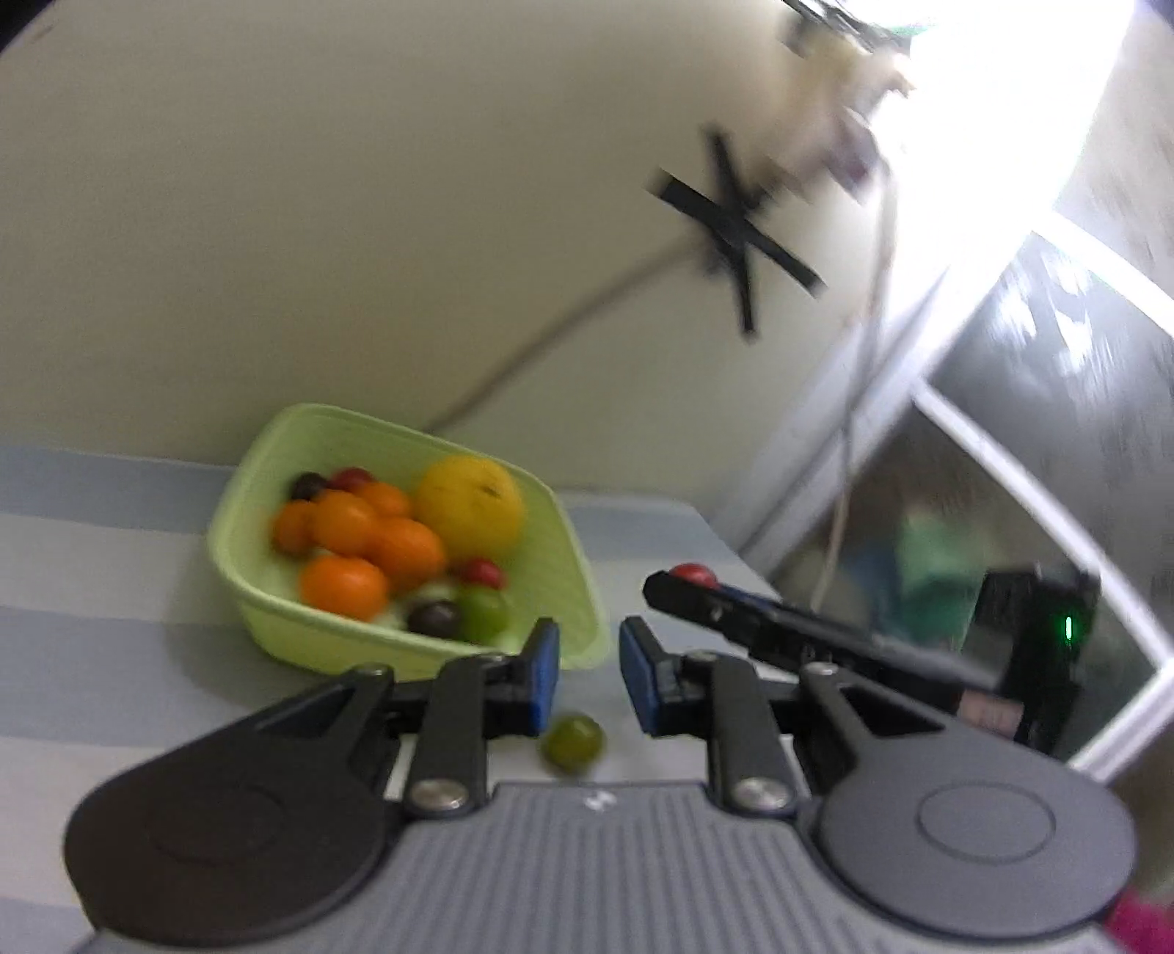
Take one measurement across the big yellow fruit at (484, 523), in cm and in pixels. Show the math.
Physical span ≈ 6.8 cm
Opposite edges: (437, 460), (511, 558)
Span in the image = √((511 - 437)² + (558 - 460)²) = 123 px
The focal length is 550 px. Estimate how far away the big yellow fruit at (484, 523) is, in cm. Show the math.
Distance from the camera = focal length × physical span / span in the image = 550 × 6.8 / 123 = 30.4 cm
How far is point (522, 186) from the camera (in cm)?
27.0
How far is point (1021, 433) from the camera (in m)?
0.453
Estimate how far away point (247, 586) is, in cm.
15.7
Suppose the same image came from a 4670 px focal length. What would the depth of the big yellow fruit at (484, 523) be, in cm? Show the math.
Distance from the camera = focal length × physical span / span in the image = 4670 × 6.8 / 123 = 258.2 cm
